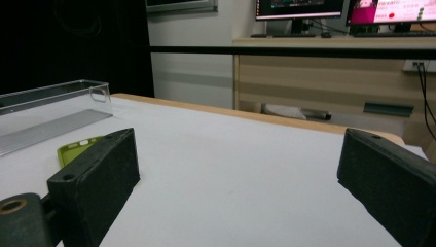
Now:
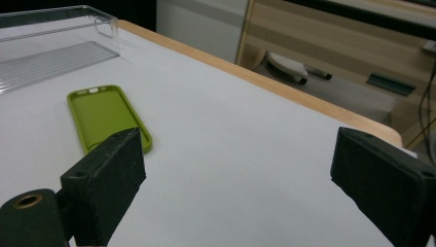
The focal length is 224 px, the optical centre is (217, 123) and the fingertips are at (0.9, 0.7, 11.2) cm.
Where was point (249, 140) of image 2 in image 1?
[240, 161]
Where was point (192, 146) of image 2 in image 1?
[180, 174]
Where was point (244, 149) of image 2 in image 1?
[235, 170]
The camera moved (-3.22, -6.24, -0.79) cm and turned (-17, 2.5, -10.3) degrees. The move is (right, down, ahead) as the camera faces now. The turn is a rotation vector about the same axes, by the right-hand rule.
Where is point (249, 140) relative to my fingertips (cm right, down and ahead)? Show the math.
In image 1: (240, 161)
Lens distortion: small
With the camera's turn undone = (240, 161) rotated by (17, -2.5, 10.3) degrees = (229, 97)
Parallax in y = 97 − 140 = -43 px
Pixels from centre = 97 − 123 = -26 px
Depth = (focal length × move down − pixels from centre × move ahead) ÷ parallax = (224 × (-6.24) − (-26) × (-0.79)) ÷ (-43) = (-1397.76 − 20.54) ÷ (-43) = -1418.3 ÷ (-43) = 33.0 cm
Right of the camera = (x − centre x) × depth ÷ focal length = (249 − 217) × 33.0 ÷ 224 = 4.7 cm
Down from the camera = (y − centre y) × depth ÷ focal length = (140 − 123) × 33.0 ÷ 224 = 2.5 cm
From the fingertips = (right, down, depth) − fingertips = (4.7, 2.5, 33.0) − (0.9, 0.7, 11.2) = (3.8, 1.8, 21.8) cm
Between the fingers? no
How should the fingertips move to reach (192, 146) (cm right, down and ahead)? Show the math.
In image 1: (180, 174)
Lens distortion: small
With the camera's turn undone = (180, 174) rotated by (17, -2.5, 10.3) degrees = (168, 99)
Parallax in y = 99 − 146 = -47 px
Pixels from centre = 99 − 123 = -24 px
Depth = (focal length × move down − pixels from centre × move ahead) ÷ parallax = (224 × (-6.24) − (-24) × (-0.79)) ÷ (-47) = (-1397.76 − 18.96) ÷ (-47) = -1416.72 ÷ (-47) = 30.1 cm
Right of the camera = (x − centre x) × depth ÷ focal length = (192 − 217) × 30.1 ÷ 224 = -3.4 cm
Down from the camera = (y − centre y) × depth ÷ focal length = (146 − 123) × 30.1 ÷ 224 = 3.1 cm
From the fingertips = (right, down, depth) − fingertips = (-3.4, 3.1, 30.1) − (0.9, 0.7, 11.2) = (-4.3, 2.4, 18.9) cm
Between the fingers? no
